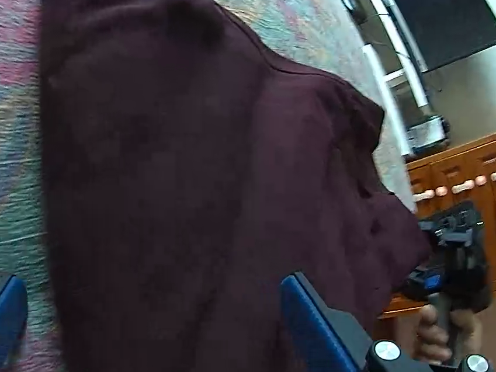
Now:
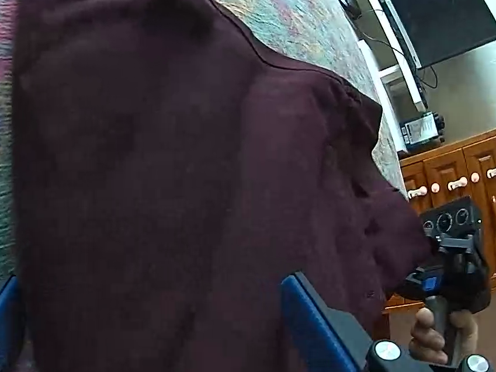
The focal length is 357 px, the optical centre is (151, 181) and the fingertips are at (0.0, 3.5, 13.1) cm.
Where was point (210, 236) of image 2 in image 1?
[223, 232]
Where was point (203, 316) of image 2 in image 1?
[211, 313]
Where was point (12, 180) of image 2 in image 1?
[41, 174]
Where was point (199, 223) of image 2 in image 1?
[210, 223]
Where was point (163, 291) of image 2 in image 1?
[175, 288]
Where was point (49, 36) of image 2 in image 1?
[72, 42]
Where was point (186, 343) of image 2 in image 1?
[196, 339]
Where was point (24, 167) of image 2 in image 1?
[52, 165]
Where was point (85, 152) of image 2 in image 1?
[105, 151]
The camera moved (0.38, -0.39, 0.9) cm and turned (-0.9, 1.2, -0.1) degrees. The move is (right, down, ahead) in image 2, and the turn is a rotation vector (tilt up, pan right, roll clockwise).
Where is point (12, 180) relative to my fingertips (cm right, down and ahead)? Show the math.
Same point in image 1: (41, 174)
Lens distortion: too large to triangulate
Estimated depth: about 11.3 cm
Right of the camera: about -4.6 cm
Down from the camera: about 0.0 cm
Offset = (right, down, depth) - fingertips = (-4.6, 0.0, 11.3) - (0.0, 3.5, 13.1) = (-4.6, -3.5, -1.8) cm
Is that point where the fingertips would close? no
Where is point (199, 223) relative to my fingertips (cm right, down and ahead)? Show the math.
Same point in image 1: (210, 223)
Lens distortion: small
With the camera's turn undone = (210, 223) rotated by (0.9, -1.2, 0.1) degrees = (202, 217)
Shift in y = 217 - 223 = -6 px, too small to triangulate
Estimated depth: about 14.4 cm
Right of the camera = (x - centre x) * depth / focal length = (199 - 151) * 14.4 / 357 = 1.9 cm
Down from the camera = (y - centre y) * depth / focal length = (223 - 181) * 14.4 / 357 = 1.7 cm
Offset = (right, down, depth) - fingertips = (1.9, 1.7, 14.4) - (0.0, 3.5, 13.1) = (1.9, -1.8, 1.3) cm
Is that point where the fingertips would close? no
